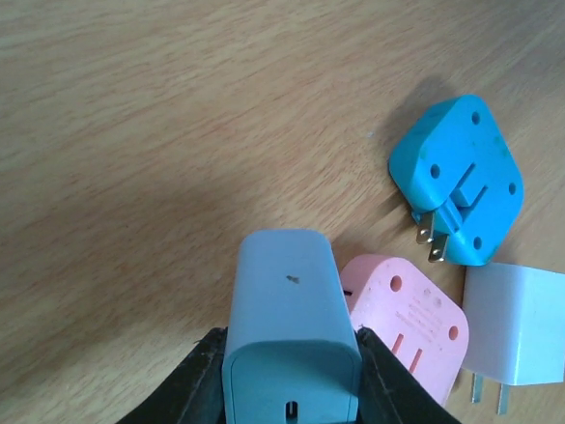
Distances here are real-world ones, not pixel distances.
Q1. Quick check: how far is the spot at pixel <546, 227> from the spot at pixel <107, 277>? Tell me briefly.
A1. ~9.1 inches

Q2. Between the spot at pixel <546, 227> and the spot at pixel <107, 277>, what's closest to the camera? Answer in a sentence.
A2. The spot at pixel <107, 277> is the nearer one.

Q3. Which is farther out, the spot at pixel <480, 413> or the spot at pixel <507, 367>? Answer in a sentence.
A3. That's the spot at pixel <480, 413>.

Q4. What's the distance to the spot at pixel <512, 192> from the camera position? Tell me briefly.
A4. Depth: 6.8 inches.

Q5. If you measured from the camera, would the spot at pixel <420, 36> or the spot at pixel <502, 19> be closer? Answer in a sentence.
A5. Pretty sure it's the spot at pixel <420, 36>.

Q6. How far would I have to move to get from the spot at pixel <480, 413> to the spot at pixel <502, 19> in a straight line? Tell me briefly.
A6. About 8.0 inches apart.

